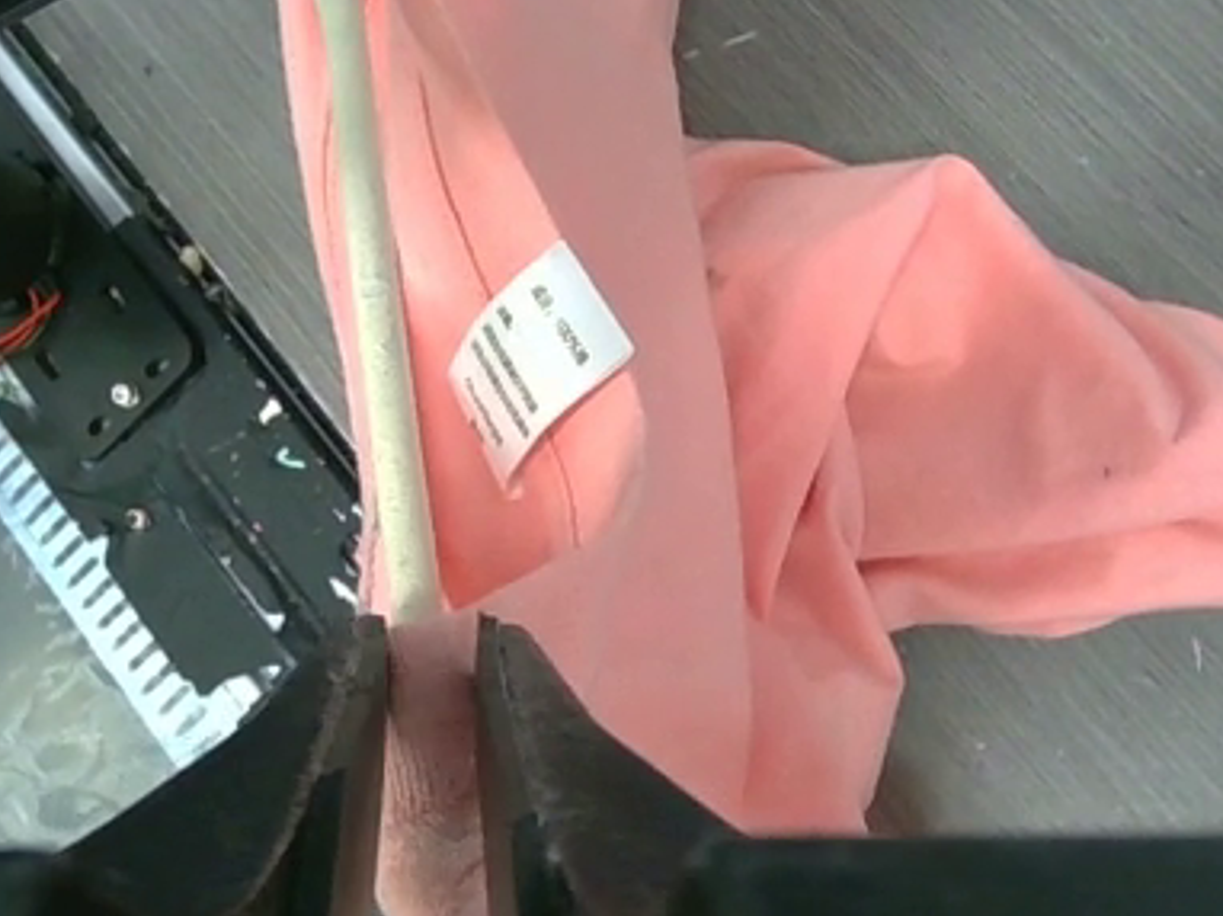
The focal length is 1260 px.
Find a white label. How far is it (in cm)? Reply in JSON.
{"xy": [542, 344], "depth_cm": 19.8}
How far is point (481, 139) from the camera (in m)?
0.201
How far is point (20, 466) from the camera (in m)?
0.523
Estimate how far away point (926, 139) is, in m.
0.414
